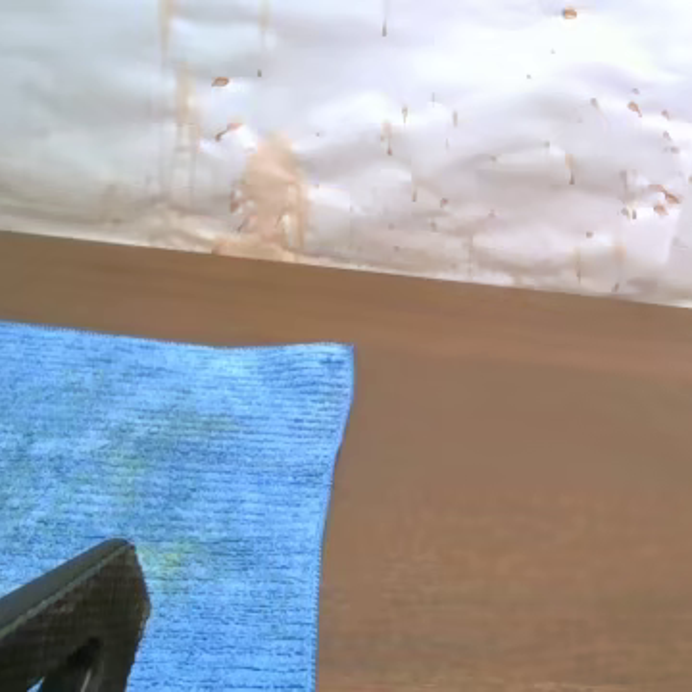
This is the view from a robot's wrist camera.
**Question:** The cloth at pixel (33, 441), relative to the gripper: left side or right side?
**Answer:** left

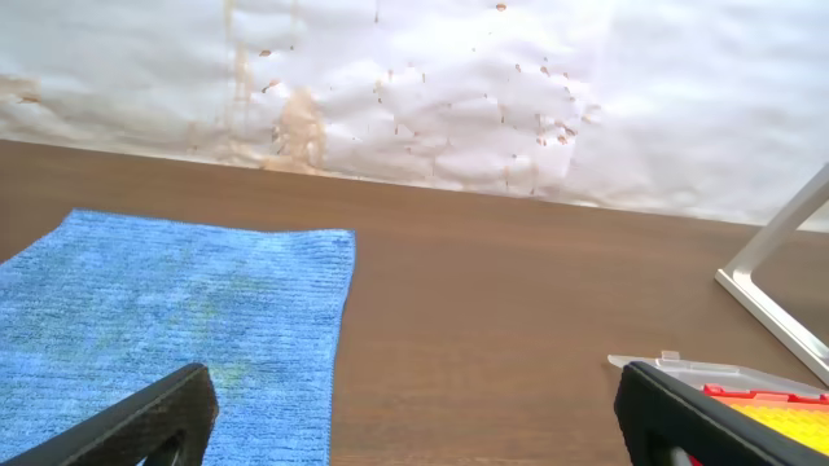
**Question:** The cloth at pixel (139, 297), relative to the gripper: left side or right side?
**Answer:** left

